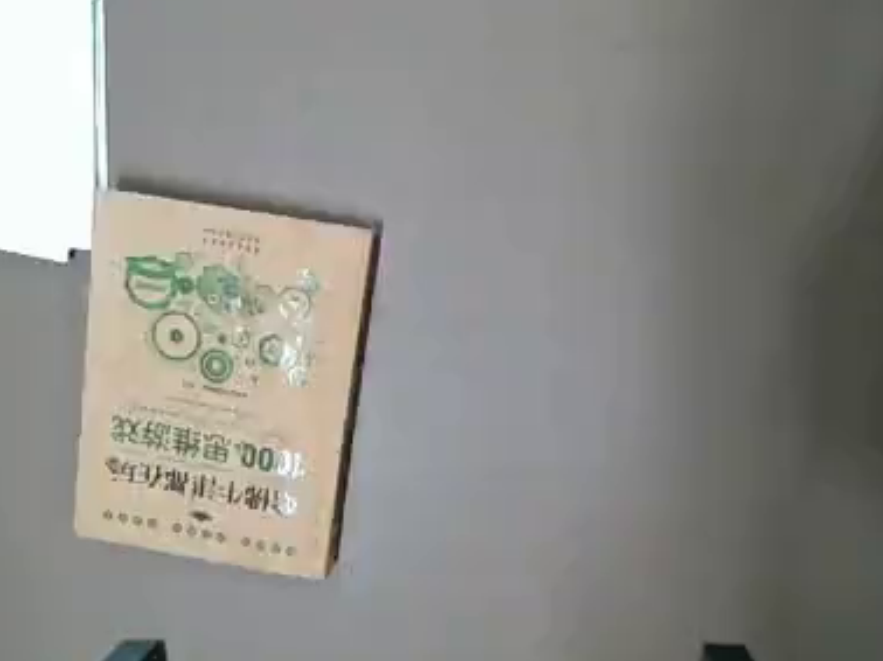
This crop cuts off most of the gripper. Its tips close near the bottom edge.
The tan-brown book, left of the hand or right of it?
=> Left.
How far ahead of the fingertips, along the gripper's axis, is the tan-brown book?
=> 412 mm.
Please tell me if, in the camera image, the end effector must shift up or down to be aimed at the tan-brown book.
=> Up.
